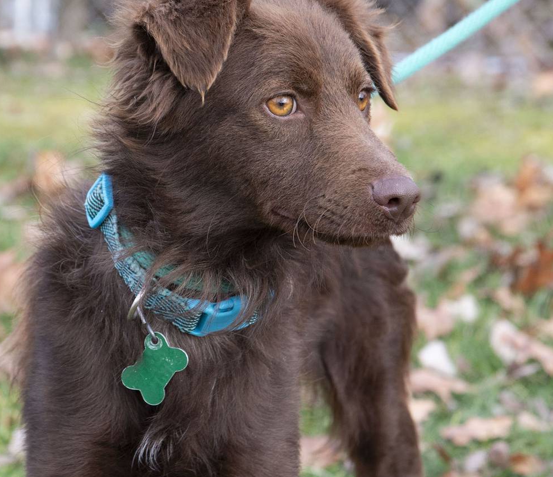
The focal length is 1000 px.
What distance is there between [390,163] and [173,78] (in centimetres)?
55

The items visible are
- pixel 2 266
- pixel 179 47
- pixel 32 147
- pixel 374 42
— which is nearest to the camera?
pixel 179 47

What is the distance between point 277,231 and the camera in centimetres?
249

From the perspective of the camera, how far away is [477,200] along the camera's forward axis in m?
5.60

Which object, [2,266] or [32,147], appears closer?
[2,266]

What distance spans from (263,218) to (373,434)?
1120mm

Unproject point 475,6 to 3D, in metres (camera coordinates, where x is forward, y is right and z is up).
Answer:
(10.62, 2.12, 2.47)

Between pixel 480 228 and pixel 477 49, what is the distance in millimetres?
6138

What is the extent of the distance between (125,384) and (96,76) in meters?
7.11

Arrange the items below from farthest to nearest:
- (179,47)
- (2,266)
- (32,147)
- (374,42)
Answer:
(32,147)
(2,266)
(374,42)
(179,47)

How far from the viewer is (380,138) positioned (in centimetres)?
260

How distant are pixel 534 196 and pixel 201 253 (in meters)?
3.55

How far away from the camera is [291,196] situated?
7.65 ft

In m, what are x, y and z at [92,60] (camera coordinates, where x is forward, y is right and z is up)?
(9.68, -1.79, 1.72)

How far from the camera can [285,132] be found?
7.76 ft

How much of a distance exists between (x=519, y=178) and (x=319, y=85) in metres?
3.54

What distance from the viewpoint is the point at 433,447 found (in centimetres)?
383

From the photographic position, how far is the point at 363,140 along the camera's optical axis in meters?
2.37

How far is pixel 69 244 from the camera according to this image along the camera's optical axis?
2.49m

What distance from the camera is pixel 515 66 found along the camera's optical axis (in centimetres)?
1048

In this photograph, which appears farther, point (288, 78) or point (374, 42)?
point (374, 42)

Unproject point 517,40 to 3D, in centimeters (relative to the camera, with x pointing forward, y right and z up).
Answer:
(1066, 257, 211)

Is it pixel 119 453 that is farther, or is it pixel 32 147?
pixel 32 147
